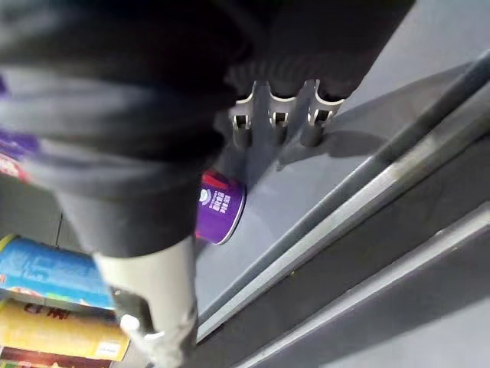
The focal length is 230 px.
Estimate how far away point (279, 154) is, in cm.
19.6
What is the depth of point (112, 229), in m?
0.063
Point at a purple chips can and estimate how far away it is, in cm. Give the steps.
Location: (222, 199)
Opposite edges: (214, 243), (226, 178)
Size in pixels = √((226 − 214)² + (243 − 178)²) = 66 px
Actual size ≈ 6.6 cm
Distance from the camera = focal length × actual size ÷ size in pixels = 230 × 6.6 ÷ 66 = 23.0 cm
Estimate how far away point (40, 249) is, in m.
0.308
